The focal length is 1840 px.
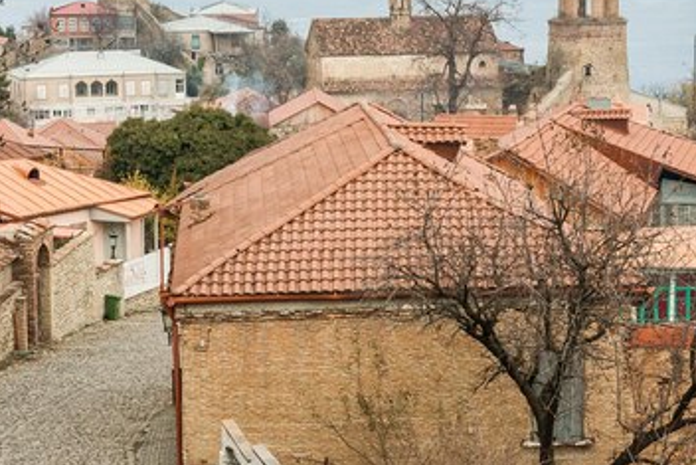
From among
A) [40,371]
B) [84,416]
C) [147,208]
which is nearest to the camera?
[84,416]

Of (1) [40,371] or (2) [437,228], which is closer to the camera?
(2) [437,228]

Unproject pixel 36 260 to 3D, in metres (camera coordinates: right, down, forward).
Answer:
(-5.68, 0.50, 33.80)

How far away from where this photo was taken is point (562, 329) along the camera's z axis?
19659 millimetres

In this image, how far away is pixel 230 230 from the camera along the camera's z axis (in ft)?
77.6

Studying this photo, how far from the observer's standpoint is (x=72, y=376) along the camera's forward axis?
28763 millimetres

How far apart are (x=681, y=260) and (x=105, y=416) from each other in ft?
26.9

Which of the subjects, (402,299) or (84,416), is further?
(84,416)

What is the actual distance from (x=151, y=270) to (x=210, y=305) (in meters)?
21.7

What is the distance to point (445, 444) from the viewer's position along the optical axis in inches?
764

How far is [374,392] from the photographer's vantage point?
67.0 ft

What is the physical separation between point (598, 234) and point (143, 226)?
25448mm

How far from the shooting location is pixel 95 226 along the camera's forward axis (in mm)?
43103

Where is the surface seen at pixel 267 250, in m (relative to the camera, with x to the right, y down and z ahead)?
(-0.90, 0.20, 20.85)

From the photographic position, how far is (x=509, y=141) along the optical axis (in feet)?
118

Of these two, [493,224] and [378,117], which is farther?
[378,117]

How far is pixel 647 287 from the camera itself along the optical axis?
803 inches

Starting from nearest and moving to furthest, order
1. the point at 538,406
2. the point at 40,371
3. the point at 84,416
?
the point at 538,406 < the point at 84,416 < the point at 40,371

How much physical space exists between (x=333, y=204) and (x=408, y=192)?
904mm

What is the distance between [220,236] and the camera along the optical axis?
2350 centimetres

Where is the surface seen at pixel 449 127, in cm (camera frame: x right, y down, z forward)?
(157, -162, 2837)

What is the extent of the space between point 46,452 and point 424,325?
17.2 feet

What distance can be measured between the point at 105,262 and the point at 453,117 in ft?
32.9
